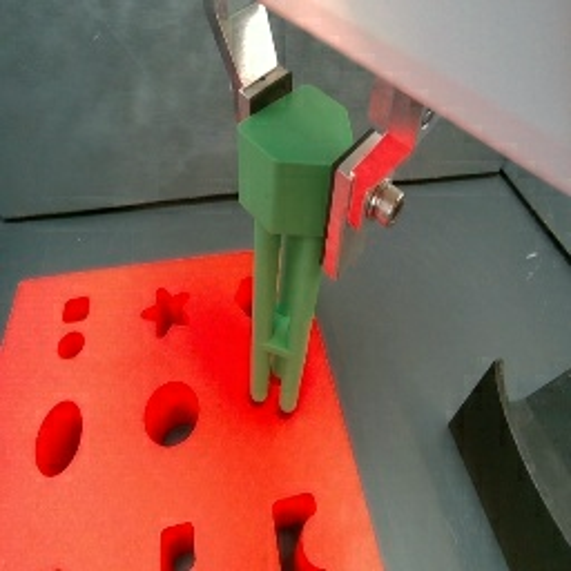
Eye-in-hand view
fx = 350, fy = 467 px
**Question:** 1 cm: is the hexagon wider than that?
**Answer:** Yes

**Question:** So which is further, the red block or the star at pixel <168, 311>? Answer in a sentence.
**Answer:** It's the star.

